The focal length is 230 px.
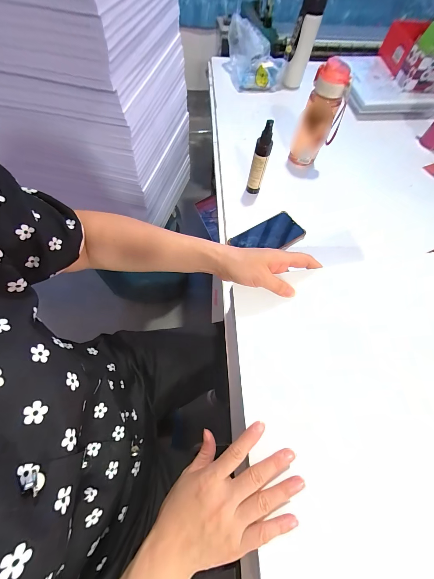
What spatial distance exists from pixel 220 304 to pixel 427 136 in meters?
0.901

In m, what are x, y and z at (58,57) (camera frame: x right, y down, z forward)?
(-0.228, -0.334, 0.335)

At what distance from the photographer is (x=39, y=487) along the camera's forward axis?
163mm

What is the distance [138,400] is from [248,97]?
3.388ft

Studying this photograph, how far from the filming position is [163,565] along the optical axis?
0.735ft

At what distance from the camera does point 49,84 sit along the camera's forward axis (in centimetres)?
36.8

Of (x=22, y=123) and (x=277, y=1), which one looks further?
(x=277, y=1)

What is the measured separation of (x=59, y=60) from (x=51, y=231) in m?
0.277

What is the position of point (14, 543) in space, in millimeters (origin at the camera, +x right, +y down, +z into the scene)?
(-127, 159, 146)

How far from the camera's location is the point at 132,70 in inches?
15.23

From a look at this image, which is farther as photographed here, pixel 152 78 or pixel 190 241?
pixel 152 78

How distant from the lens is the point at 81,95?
1.223 feet

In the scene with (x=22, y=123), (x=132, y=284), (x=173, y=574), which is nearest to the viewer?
(x=173, y=574)

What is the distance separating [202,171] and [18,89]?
4.490 ft

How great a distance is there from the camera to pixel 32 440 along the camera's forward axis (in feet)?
0.579

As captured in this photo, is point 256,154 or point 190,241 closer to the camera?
point 190,241

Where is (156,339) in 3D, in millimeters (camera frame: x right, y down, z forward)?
(-121, 100, 467)

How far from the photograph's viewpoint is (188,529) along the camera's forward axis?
0.238 meters

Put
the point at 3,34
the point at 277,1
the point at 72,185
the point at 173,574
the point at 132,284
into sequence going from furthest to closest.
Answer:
the point at 277,1 → the point at 132,284 → the point at 72,185 → the point at 3,34 → the point at 173,574

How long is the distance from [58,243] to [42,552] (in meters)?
0.269

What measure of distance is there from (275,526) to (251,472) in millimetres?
50

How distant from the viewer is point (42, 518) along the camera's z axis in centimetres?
16.3

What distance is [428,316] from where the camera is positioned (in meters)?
0.617
